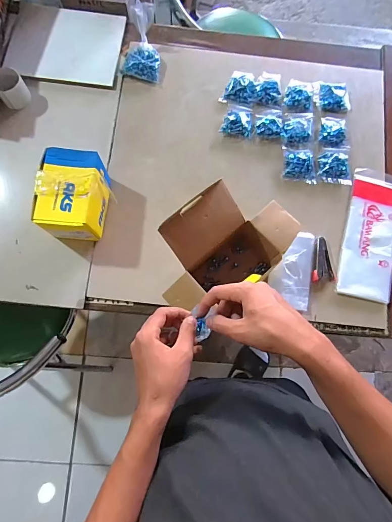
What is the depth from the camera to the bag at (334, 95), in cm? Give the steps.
Edges: (313, 98), (349, 98)
True size across the view: about 8.2 cm
Size in pixels = 349 - 313 = 36 px
Focal length: about 320 px
Depth = focal length * true size / size in pixels = 320 * 8.2 / 36 = 72.9 cm
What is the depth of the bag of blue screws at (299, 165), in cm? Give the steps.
Edges: (307, 149), (307, 183)
True size across the view: about 7.2 cm
Size in pixels = 183 - 149 = 34 px
Depth = focal length * true size / size in pixels = 320 * 7.2 / 34 = 67.8 cm
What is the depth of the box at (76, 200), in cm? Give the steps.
Edges: (71, 149), (71, 239)
True size across the view: about 17.2 cm
Size in pixels = 239 - 149 = 90 px
Depth = focal length * true size / size in pixels = 320 * 17.2 / 90 = 61.2 cm
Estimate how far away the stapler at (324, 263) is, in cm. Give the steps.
Edges: (323, 237), (323, 282)
True size across the view: about 9.1 cm
Size in pixels = 282 - 237 = 45 px
Depth = focal length * true size / size in pixels = 320 * 9.1 / 45 = 64.7 cm
